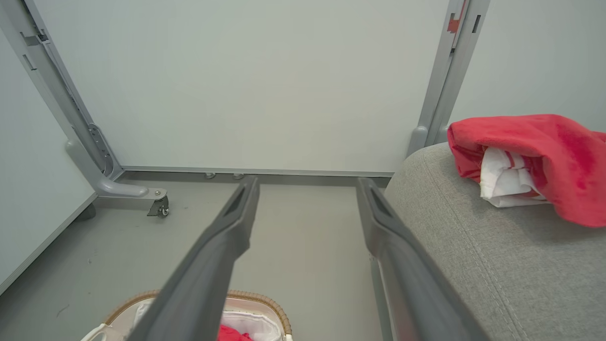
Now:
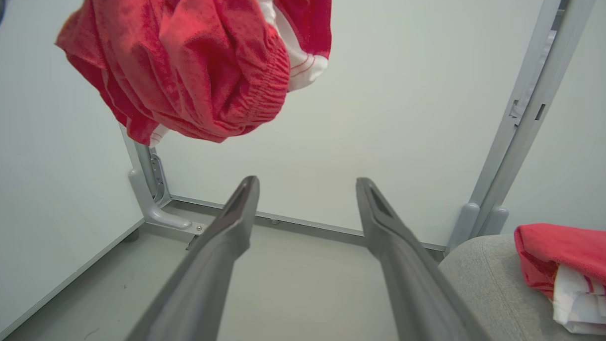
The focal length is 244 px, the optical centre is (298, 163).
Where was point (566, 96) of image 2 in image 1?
[498, 5]
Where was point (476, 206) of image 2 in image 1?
[424, 129]
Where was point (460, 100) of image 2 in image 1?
[399, 19]
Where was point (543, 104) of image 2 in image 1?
[478, 15]
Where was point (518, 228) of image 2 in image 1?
[450, 126]
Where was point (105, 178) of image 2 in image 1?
[38, 153]
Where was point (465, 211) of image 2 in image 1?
[415, 135]
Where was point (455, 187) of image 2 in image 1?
[403, 112]
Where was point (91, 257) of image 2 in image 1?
[44, 239]
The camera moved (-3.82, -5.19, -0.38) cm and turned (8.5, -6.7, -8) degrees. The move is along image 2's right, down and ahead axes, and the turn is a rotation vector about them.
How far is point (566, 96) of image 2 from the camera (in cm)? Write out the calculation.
Match in image 1: (498, 5)
Lens distortion: too large to triangulate
Depth by eye ~ 44.1 cm
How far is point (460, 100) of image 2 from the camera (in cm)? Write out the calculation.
Match in image 1: (399, 19)
Lens distortion: small
Without the rotation = (399, 19) rotated by (-8.5, 6.7, 8) degrees = (443, 74)
Parallax in y = 74 - 100 = -26 px
Pixels from centre = 74 - 163 = -89 px
Depth = (focal length * move down - pixels from centre * move ahead) / parallax = (244 * (-5.19) - (-89) * (-0.38)) / (-26) = (-1266.36 - 33.82) / (-26) = -1300.18 / (-26) = 50.0 cm
